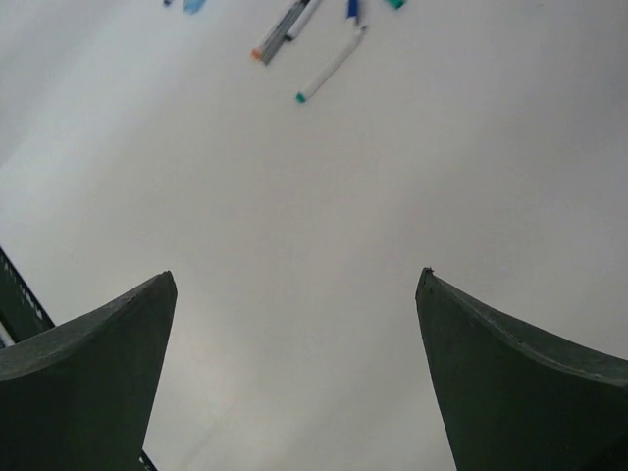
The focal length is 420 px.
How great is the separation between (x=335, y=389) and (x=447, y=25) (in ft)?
1.310

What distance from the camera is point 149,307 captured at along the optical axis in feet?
0.401

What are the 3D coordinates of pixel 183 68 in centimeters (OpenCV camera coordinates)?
(-16.1, -20.7, 51.5)

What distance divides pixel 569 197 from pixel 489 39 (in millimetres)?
184

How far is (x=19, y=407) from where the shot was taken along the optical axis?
64 millimetres

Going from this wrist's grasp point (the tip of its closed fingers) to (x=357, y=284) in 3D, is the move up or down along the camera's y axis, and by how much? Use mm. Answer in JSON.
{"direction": "down", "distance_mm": 32}

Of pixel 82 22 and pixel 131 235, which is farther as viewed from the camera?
pixel 82 22

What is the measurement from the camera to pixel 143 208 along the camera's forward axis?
1.609 feet

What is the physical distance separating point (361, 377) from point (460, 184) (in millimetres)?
212

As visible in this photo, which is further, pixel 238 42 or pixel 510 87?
pixel 238 42

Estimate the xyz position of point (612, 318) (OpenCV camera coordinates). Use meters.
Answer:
(0.262, 0.073, 0.377)

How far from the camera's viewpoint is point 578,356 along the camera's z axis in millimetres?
84

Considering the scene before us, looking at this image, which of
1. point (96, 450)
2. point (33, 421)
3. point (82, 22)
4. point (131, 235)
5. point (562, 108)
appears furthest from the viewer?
point (82, 22)

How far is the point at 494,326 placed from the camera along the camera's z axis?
9.9cm

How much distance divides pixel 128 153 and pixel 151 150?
1.28 inches

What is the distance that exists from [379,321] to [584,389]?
14.04 inches

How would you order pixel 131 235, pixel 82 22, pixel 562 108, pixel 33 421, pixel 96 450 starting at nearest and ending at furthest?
pixel 33 421 → pixel 96 450 → pixel 562 108 → pixel 131 235 → pixel 82 22

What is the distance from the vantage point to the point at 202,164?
1.594 ft

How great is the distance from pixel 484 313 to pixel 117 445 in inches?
3.82

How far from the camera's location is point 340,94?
0.468m

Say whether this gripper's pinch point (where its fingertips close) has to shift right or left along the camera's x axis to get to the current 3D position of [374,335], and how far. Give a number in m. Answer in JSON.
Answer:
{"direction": "right", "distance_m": 0.065}

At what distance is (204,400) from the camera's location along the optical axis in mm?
434

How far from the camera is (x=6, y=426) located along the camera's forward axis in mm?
61

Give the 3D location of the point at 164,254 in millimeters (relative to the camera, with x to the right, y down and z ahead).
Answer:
(-170, 22, 474)

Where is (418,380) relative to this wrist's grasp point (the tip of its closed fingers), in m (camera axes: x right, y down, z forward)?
(0.104, 0.119, 0.249)

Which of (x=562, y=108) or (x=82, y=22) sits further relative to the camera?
(x=82, y=22)

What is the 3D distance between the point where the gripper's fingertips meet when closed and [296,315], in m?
0.290
